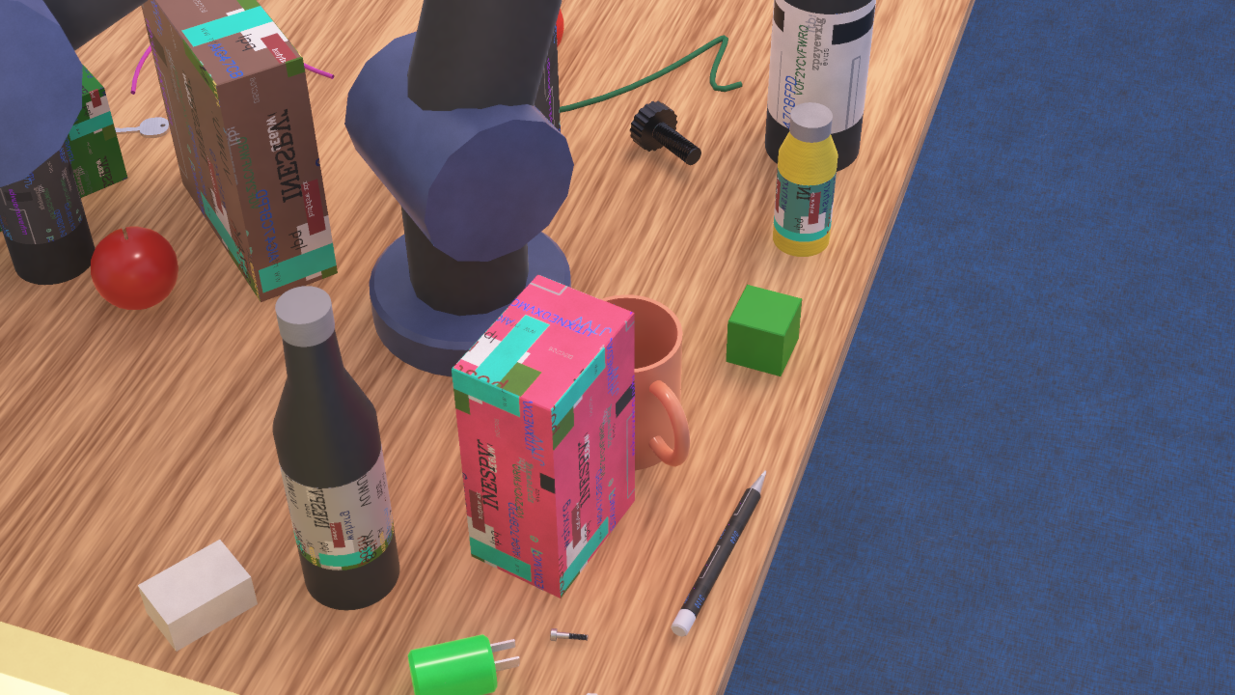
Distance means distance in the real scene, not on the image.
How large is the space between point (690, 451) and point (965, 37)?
6.410 ft

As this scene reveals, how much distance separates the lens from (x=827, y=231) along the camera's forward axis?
1311mm

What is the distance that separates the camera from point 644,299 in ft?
3.769

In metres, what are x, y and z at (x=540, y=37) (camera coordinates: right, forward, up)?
(-0.048, 1.100, 0.194)

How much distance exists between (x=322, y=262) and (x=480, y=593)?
32.0cm

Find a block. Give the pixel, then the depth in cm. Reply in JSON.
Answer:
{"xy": [198, 595], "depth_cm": 106.2}

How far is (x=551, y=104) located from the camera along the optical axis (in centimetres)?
136.7

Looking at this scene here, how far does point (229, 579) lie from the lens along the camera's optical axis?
1070 millimetres

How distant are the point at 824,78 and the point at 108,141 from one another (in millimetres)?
552

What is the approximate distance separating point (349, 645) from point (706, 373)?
322 mm

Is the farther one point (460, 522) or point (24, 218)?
point (24, 218)

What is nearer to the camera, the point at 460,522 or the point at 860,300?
the point at 460,522

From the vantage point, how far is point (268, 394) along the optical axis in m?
1.220

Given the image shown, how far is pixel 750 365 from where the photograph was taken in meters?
1.230

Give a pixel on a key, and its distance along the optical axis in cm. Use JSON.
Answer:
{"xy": [149, 128], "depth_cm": 143.0}

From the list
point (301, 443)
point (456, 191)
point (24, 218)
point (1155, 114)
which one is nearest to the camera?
point (301, 443)

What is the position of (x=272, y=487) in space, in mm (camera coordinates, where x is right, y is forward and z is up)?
(-228, 1158, -93)

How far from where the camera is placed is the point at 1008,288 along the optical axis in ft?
8.257

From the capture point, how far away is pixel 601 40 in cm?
152.0
